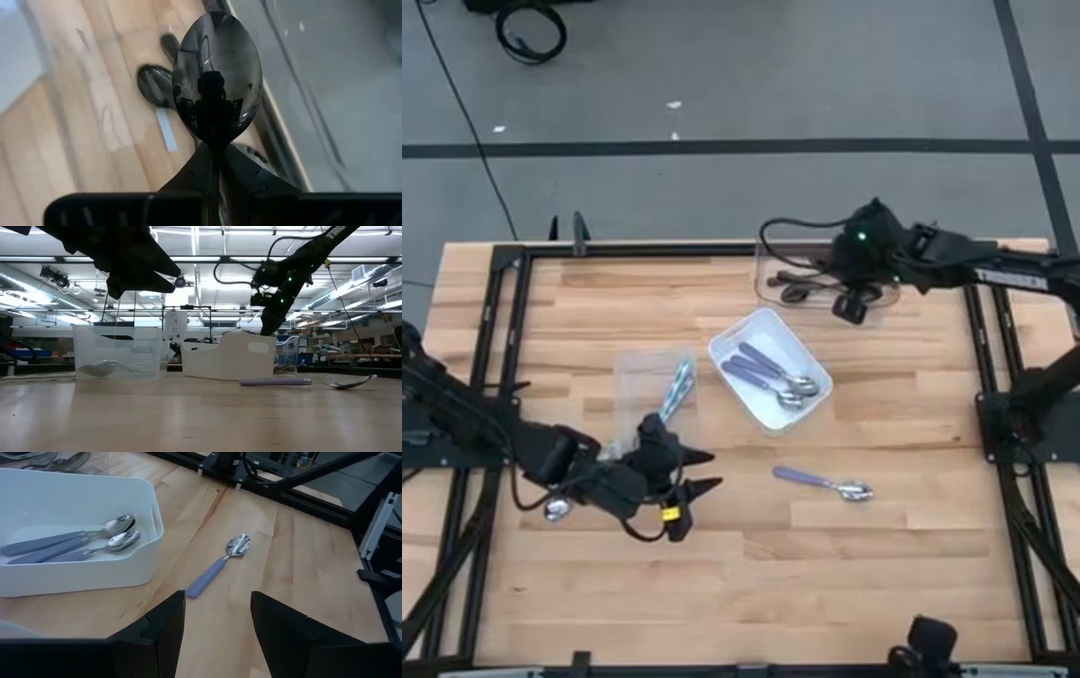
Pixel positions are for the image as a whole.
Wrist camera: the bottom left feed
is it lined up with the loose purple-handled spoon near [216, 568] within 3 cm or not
nope

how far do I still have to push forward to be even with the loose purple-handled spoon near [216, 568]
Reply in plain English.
Still 19.8 cm.

